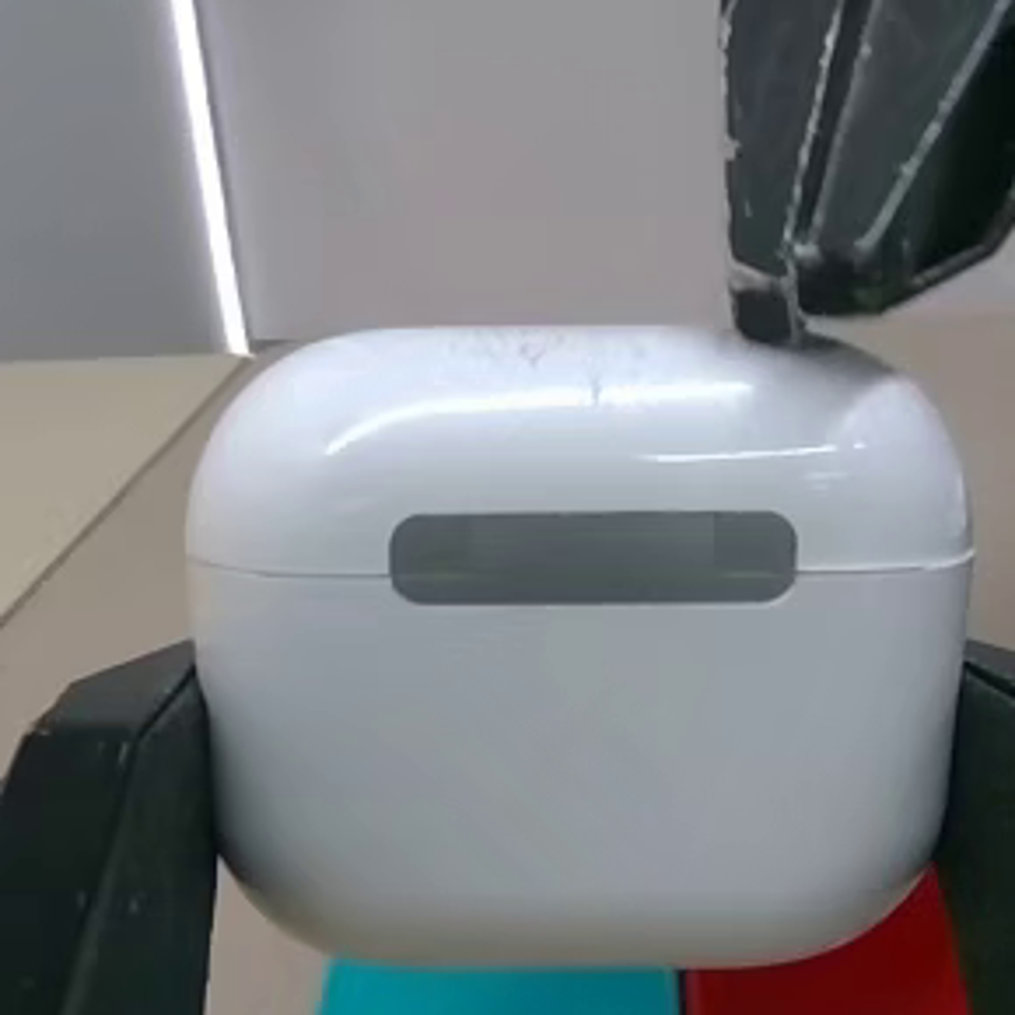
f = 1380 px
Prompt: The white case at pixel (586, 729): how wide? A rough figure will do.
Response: 5 cm.

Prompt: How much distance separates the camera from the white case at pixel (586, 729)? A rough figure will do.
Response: 9 cm.

